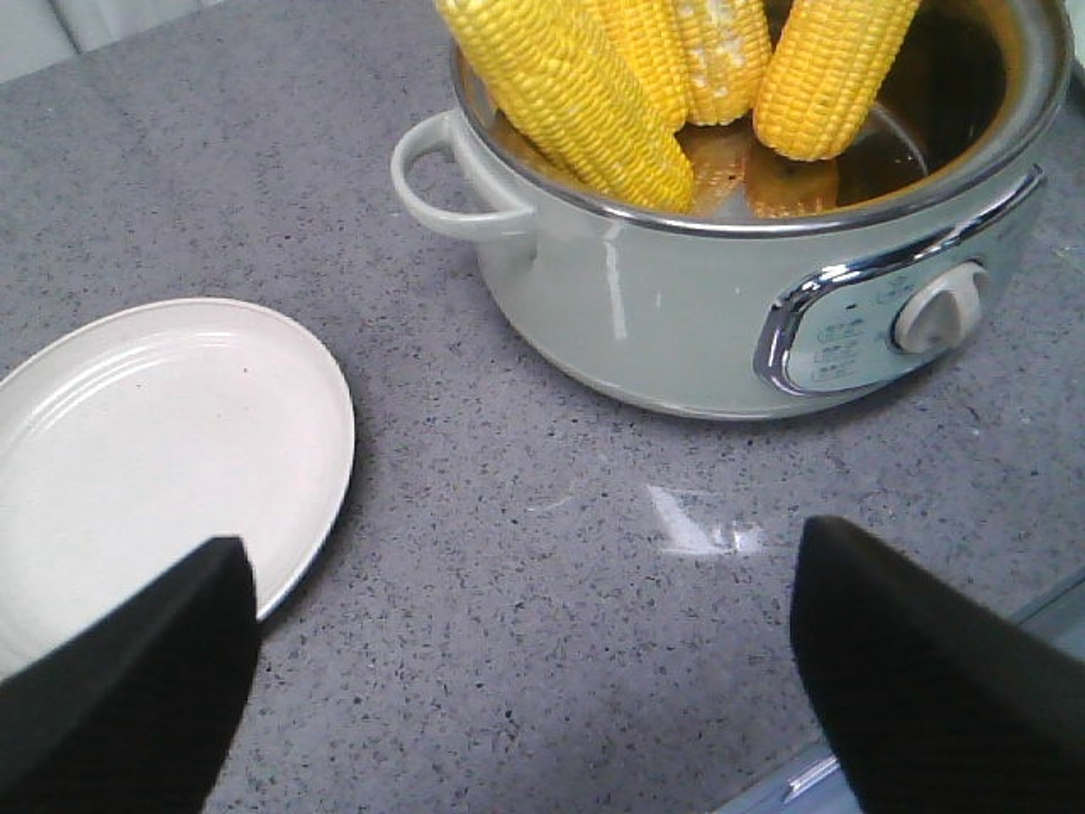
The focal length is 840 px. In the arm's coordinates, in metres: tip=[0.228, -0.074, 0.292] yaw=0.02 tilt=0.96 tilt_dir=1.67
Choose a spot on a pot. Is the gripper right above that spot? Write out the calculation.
Pot: pixel (724, 312)
Going straight down, the gripper lands at: (579, 789)
Offset right in the picture ≈ 0.061 m
Offset up in the picture ≈ 0.142 m
Picture right, in the arm's axes = (cos(yaw), sin(yaw)) = (cos(0.02), sin(0.02)) = (1.000, 0.020)
Picture up, in the arm's axes = (-sin(yaw), cos(yaw)) = (-0.020, 1.000)
Move = offset right × picture right + offset up × picture up = 0.061 × (1.000, 0.020) + 0.142 × (-0.020, 1.000) = (0.058, 0.143) m
Goal = tip + move = (0.228, -0.074) + (0.058, 0.143) = (0.286, 0.069) m
Length of the move = √(0.058² + 0.143²) = 0.154 m
Lined up (within 0.02 m)? 0.154 ≥ 0.02, so no
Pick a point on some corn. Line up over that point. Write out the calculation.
Corn: pixel (838, 46)
Going straight down, the gripper lands at: (579, 789)
Offset right in the picture ≈ 0.122 m
Offset up in the picture ≈ 0.266 m
Picture right, in the arm's axes = (cos(yaw), sin(yaw)) = (cos(0.02), sin(0.02)) = (1.000, 0.020)
Picture up, in the arm's axes = (-sin(yaw), cos(yaw)) = (-0.020, 1.000)
Move = offset right × picture right + offset up × picture up = 0.122 × (1.000, 0.020) + 0.266 × (-0.020, 1.000) = (0.117, 0.268) m
Goal = tip + move = (0.228, -0.074) + (0.117, 0.268) = (0.345, 0.194) m
Length of the move = √(0.117² + 0.268²) = 0.292 m
Lined up before the move (within 0.02 m)? 0.292 ≥ 0.02, so no
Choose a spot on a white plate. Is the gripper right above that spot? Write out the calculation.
White plate: pixel (178, 423)
Going straight down, the gripper lands at: (579, 789)
Offset right in the picture ≈ -0.189 m
Offset up in the picture ≈ 0.164 m
Picture right, in the arm's axes = (cos(yaw), sin(yaw)) = (cos(0.02), sin(0.02)) = (1.000, 0.020)
Picture up, in the arm's axes = (-sin(yaw), cos(yaw)) = (-0.020, 1.000)
Move = offset right × picture right + offset up × picture up = -0.189 × (1.000, 0.020) + 0.164 × (-0.020, 1.000) = (-0.192, 0.160) m
Goal = tip + move = (0.228, -0.074) + (-0.192, 0.160) = (0.036, 0.086) m
Length of the move = √((-0.192)² + 0.160²) = 0.250 m
Lined up (within 0.02 m)? 0.250 ≥ 0.02, so no
